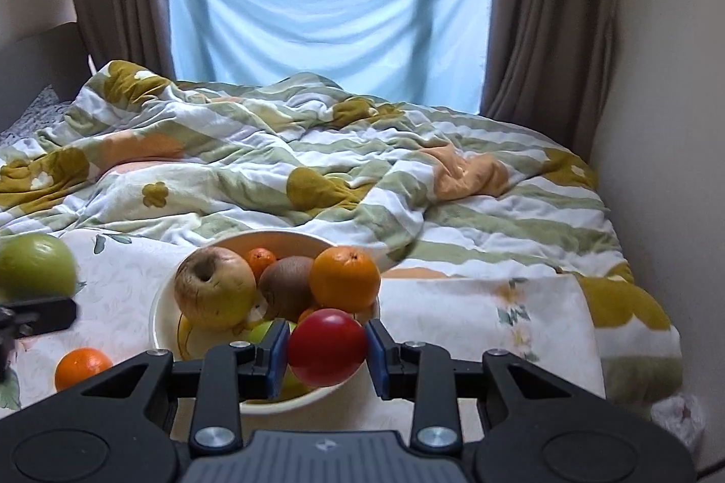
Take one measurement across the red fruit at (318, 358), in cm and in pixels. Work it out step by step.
True size ~ 3.0 cm
Edges: (301, 381), (351, 317)
Size in pixels = sqrt((351 - 301)**2 + (381 - 317)**2) = 81 px
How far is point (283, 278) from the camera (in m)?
0.318
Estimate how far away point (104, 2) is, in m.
1.137
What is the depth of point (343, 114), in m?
1.073
